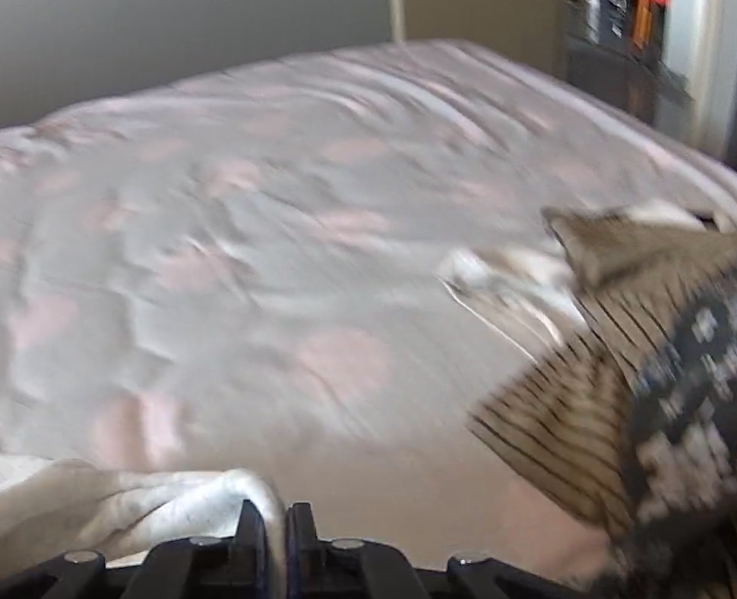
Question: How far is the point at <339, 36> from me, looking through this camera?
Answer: 176 cm

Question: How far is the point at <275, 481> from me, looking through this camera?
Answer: 33 cm

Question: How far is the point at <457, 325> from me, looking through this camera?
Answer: 44 cm

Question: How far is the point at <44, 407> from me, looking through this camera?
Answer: 38 cm

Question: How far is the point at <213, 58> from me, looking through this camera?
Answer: 169 cm

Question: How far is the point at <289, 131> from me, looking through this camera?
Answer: 76 cm

